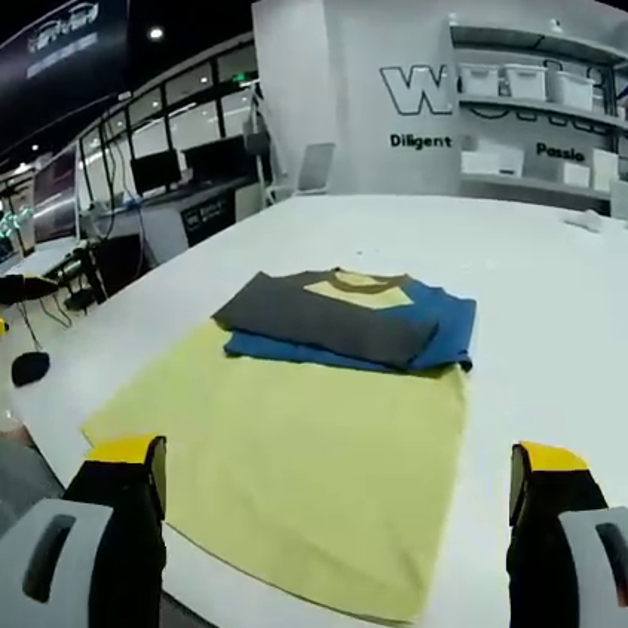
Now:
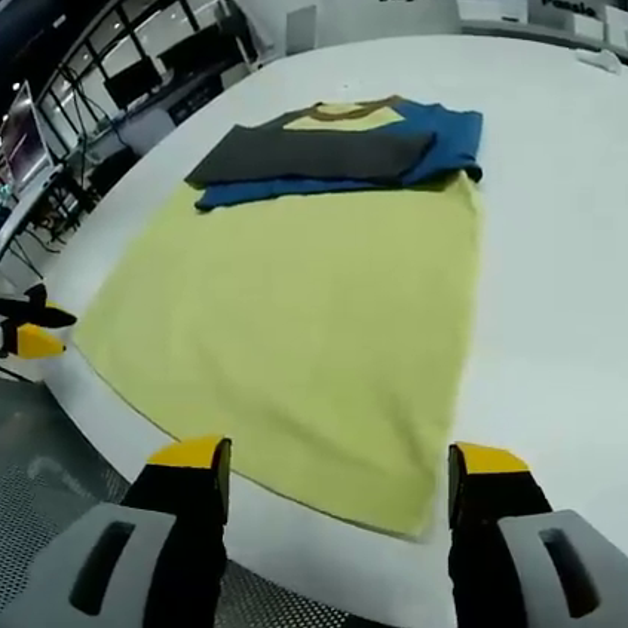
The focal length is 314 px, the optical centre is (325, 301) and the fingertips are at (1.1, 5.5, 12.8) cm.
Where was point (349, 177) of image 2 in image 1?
[366, 358]
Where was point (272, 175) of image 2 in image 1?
[298, 340]
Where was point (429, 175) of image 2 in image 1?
[431, 366]
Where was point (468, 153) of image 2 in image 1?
[462, 347]
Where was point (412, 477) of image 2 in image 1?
[409, 588]
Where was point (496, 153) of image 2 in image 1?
[486, 335]
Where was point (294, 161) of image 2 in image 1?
[318, 330]
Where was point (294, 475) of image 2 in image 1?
[318, 586]
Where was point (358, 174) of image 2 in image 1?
[373, 356]
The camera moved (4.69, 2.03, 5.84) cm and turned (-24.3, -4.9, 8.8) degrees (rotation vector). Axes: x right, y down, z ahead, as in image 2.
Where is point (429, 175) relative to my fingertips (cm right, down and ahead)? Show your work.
Same point in image 1: (431, 366)
Lens distortion: too large to triangulate
Depth by eye ≈ 22.5 cm
Right of the camera ≈ 8.2 cm
Down from the camera ≈ -9.9 cm
From the fingertips = (right, down, depth) - fingertips = (8.2, -9.9, 22.5) - (1.1, 5.5, 12.8) = (7.1, -15.4, 9.7) cm
Between the fingers? no
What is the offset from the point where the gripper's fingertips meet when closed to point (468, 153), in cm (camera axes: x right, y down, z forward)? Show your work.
Same point in image 1: (462, 347)
Lens distortion: too large to triangulate
Depth by eye ≈ 21.7 cm
Right of the camera ≈ 11.6 cm
Down from the camera ≈ -12.1 cm
From the fingertips = (right, down, depth) - fingertips = (11.6, -12.1, 21.7) - (1.1, 5.5, 12.8) = (10.5, -17.6, 8.9) cm
Between the fingers? no
